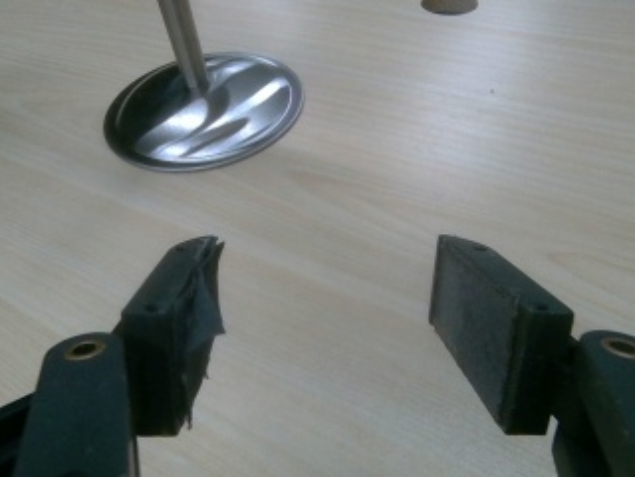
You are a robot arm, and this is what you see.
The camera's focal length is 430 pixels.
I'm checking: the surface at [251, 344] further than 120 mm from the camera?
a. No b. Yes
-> b. Yes
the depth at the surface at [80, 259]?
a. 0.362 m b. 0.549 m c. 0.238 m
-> c. 0.238 m
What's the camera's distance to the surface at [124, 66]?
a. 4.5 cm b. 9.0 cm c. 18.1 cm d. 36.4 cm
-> d. 36.4 cm
